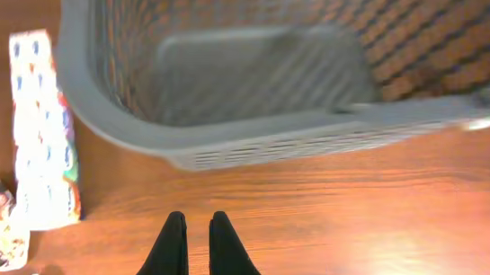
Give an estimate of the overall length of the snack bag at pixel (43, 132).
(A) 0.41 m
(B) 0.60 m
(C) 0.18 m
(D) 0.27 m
D
